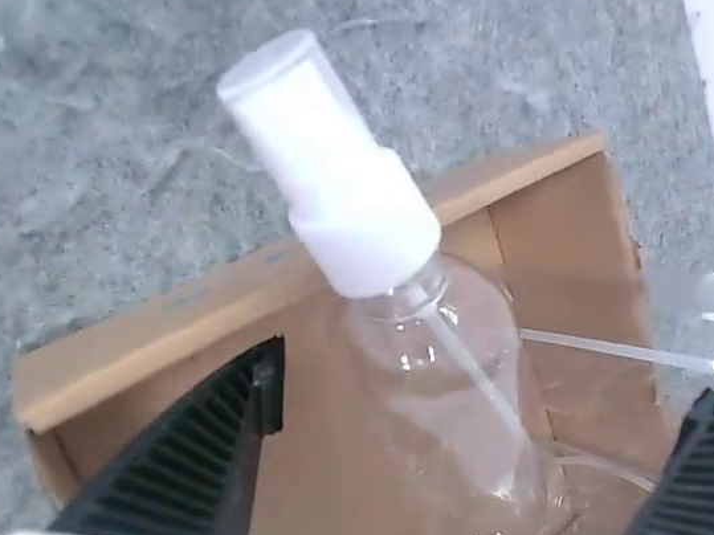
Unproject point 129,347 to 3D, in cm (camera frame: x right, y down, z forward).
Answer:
(-4.3, 1.5, 11.3)

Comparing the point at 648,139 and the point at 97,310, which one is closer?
the point at 97,310

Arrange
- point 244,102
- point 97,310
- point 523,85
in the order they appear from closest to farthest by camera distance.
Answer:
point 244,102
point 97,310
point 523,85

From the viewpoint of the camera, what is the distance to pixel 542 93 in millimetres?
228

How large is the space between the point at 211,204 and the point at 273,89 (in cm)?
8.1

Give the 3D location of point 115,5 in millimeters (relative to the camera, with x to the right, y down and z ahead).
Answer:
(-63, -69, 157)

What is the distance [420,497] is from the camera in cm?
20.6

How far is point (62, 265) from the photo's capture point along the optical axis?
14.9 cm

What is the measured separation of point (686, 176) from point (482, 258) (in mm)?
126

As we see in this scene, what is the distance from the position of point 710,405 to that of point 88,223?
14.2cm

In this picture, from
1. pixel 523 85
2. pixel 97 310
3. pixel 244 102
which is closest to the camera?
pixel 244 102

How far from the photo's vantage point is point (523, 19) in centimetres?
22.4

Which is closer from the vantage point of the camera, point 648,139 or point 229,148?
point 229,148

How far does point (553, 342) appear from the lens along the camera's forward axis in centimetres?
21.2

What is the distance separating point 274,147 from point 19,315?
3.53 inches

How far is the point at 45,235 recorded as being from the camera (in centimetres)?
14.8

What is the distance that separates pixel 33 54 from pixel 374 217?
10.6 centimetres

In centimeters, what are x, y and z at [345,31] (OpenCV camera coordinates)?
(-0.4, -7.4, 18.8)

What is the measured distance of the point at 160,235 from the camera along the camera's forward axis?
0.527 ft

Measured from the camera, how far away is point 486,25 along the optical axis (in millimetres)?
215

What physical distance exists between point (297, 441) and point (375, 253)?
10.3 cm

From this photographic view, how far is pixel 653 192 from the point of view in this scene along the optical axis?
0.861ft
